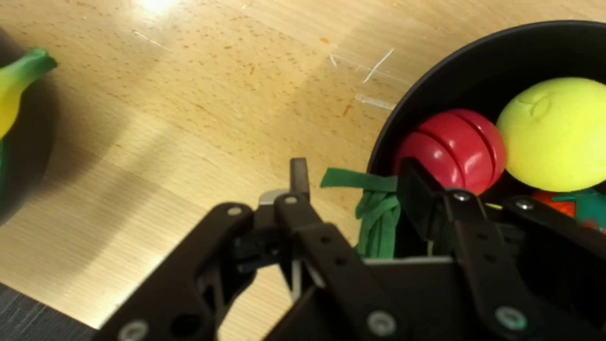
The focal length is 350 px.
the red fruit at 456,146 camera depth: 6.5 in
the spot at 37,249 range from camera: 9.9 in
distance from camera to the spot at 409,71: 8.5 in
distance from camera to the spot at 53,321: 44.9 in
